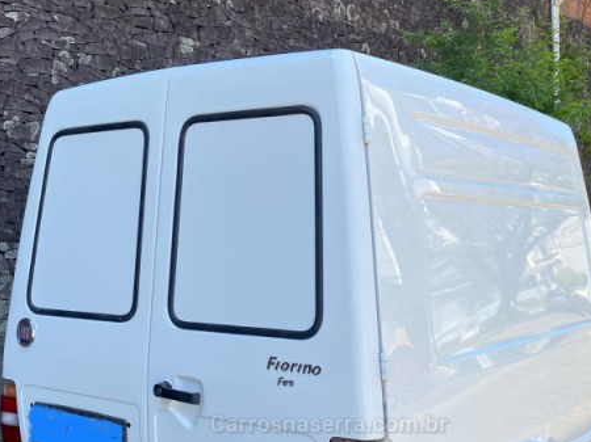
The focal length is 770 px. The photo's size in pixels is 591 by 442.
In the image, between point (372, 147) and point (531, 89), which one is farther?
point (531, 89)

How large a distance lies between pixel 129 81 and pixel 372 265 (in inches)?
48.8

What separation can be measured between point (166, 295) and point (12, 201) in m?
6.41

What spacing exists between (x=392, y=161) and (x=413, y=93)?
304 millimetres

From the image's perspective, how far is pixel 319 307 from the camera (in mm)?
2256

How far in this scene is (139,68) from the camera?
9491 millimetres

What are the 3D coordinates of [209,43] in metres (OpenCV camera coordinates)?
(-1.13, -2.35, 10.41)

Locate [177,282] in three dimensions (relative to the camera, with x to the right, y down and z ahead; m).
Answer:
(-0.39, 0.21, 2.60)

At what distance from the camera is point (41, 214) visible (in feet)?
10.3

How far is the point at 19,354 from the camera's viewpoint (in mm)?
3069

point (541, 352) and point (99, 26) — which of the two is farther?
point (99, 26)

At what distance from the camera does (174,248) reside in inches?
103

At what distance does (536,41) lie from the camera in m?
10.7

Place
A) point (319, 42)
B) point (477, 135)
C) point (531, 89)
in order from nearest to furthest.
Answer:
1. point (477, 135)
2. point (531, 89)
3. point (319, 42)

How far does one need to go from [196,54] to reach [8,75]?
2655mm

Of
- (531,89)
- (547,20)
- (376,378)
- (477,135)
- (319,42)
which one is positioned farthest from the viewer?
(547,20)

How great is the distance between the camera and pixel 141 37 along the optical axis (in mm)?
9546

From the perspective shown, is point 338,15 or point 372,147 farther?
point 338,15

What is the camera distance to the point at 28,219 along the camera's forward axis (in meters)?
3.22

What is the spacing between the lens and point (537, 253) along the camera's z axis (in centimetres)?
311

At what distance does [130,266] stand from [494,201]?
1348 millimetres

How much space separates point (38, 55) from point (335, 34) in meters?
5.42

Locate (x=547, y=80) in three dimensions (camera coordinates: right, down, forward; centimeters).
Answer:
(287, -160, 875)
